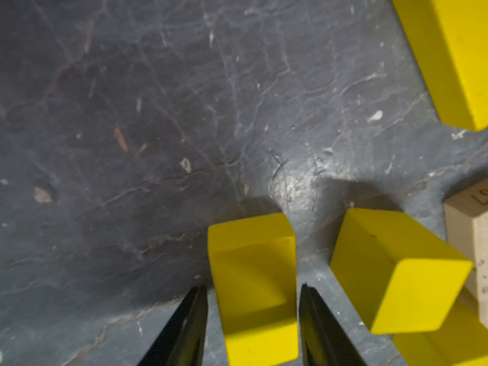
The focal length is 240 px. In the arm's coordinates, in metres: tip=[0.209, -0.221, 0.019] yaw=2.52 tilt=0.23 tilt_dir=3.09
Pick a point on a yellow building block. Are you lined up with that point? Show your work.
Yellow building block: pixel (467, 4)
Going straight down, the gripper lands at: (250, 301)
Offset right in the picture ≈ 0.058 m
Offset up in the picture ≈ 0.096 m
Picture right, in the arm's axes = (cos(yaw), sin(yaw)) = (cos(2.52), sin(2.52)) = (-0.813, 0.582)
Picture up, in the arm's axes = (-sin(yaw), cos(yaw)) = (-0.582, -0.813)
Move = offset right × picture right + offset up × picture up = 0.058 × (-0.813, 0.582) + 0.096 × (-0.582, -0.813) = (-0.103, -0.044) m
New position = tip + move = (0.209, -0.221) + (-0.103, -0.044) = (0.106, -0.265) m
Length of the move = √((-0.103)² + (-0.044)²) = 0.112 m
Lined up (within 0.02 m)? 0.112 ≥ 0.02, so no
